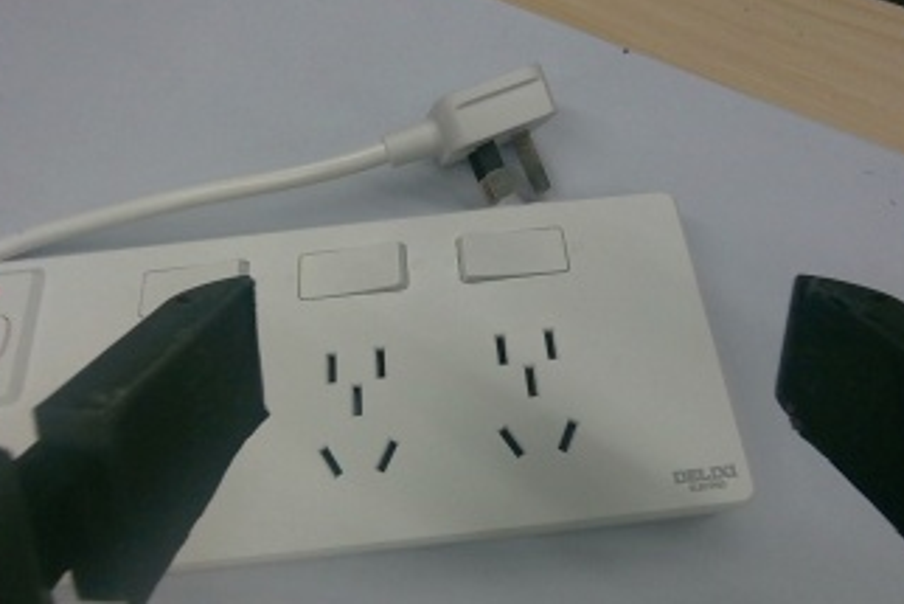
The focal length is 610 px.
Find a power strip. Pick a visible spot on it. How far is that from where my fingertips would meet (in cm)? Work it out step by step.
Where the fingertips would meet: at (510, 301), depth: about 11.2 cm
Power strip: at (498, 403), depth: about 15.2 cm
Ahead = object depth - fingertip depth = 15.2 - 11.2 = 4.0 cm
Right of the fingertips: about 0.0 cm
Down from the fingertips: about 2.7 cm
Total distance = sqrt(ahead^2 + right^2 + down^2) = sqrt(4.0^2 + 0.0^2 + 2.7^2) = 4.8 cm
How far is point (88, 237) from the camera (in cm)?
20.5
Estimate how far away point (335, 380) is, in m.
0.156
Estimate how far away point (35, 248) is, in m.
0.195
